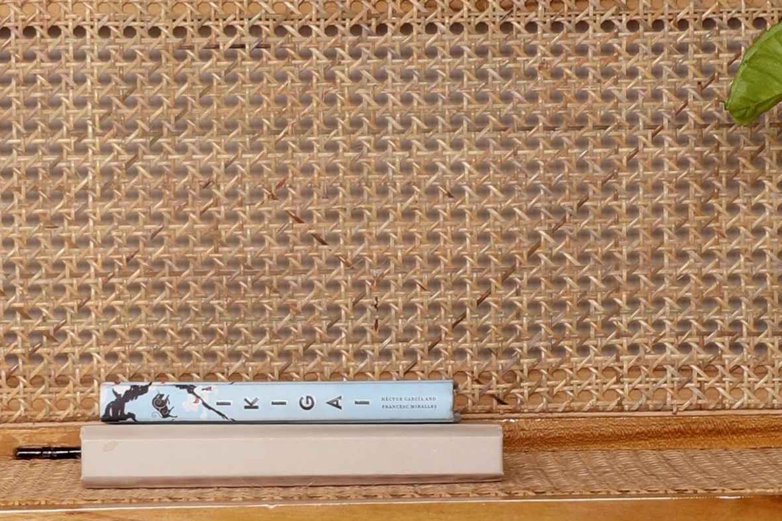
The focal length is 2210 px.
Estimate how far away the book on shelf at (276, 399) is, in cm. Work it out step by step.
Opposite edges: (99, 401), (453, 401)
True span ≈ 20.1 cm
Span in the image = 453 - 99 = 354 px
Depth = focal length · true span / span in the image = 2210 · 20.1 / 354 = 125.5 cm
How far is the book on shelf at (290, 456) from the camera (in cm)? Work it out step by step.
Opposite edges: (79, 451), (502, 451)
True span ≈ 23.1 cm
Span in the image = 502 - 79 = 423 px
Depth = focal length · true span / span in the image = 2210 · 23.1 / 423 = 120.7 cm
